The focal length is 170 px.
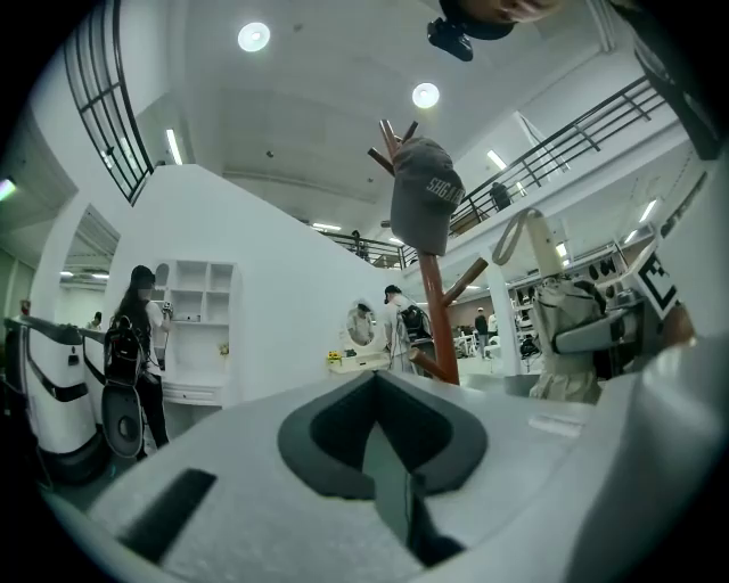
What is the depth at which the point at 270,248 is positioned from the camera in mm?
1913

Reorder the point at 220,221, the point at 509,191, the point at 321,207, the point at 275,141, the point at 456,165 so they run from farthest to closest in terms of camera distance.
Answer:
1. the point at 321,207
2. the point at 456,165
3. the point at 275,141
4. the point at 509,191
5. the point at 220,221

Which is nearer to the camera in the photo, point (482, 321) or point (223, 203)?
point (223, 203)

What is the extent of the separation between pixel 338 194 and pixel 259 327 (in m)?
5.262

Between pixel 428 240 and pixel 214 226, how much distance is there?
8.214ft

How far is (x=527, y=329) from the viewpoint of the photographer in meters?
2.153

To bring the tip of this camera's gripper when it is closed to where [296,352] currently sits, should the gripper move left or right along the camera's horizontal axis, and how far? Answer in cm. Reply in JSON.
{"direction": "left", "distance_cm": 79.7}

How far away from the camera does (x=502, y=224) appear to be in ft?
7.941

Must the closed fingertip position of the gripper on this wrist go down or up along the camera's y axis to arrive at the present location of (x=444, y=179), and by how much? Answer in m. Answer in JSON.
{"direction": "up", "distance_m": 0.228}

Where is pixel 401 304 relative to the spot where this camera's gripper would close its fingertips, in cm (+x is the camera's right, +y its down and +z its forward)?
(32.9, 10.8, 165.6)

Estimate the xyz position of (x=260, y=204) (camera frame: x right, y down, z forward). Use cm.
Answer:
(-150.5, -117.5, 200.8)

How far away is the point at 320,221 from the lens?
663.7 cm

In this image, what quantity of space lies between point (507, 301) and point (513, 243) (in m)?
3.044

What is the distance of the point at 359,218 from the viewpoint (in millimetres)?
6658

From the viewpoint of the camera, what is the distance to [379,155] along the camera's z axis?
308 mm

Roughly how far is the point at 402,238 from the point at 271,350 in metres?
1.851

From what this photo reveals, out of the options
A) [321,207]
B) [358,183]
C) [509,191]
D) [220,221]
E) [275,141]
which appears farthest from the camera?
[321,207]

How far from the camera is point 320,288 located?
2110 mm

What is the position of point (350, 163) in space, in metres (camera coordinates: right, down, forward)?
(-0.540, -3.607, 4.271)

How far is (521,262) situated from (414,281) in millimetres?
3060

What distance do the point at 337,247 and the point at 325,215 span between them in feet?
15.454

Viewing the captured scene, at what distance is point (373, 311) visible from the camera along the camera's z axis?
2401 mm

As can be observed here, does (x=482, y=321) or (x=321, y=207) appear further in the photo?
(x=321, y=207)

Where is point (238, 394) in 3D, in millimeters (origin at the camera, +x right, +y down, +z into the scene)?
(-1231, 998, 1242)

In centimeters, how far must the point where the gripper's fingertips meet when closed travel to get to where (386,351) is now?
221.7

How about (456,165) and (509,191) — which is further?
(456,165)

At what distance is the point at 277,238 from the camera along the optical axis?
6.568ft
